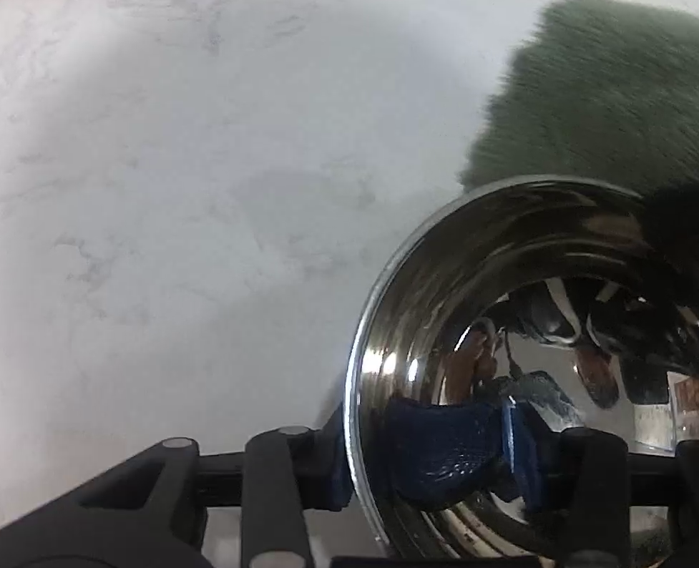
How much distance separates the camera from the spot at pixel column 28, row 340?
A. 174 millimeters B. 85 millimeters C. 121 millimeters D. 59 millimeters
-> A
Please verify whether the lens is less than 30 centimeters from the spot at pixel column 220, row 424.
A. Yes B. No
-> A
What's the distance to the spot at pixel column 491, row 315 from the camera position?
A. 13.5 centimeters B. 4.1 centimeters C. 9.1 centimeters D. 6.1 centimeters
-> A
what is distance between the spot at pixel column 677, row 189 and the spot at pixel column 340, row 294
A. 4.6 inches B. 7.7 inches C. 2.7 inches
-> A
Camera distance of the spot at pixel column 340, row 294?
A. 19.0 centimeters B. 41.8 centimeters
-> A
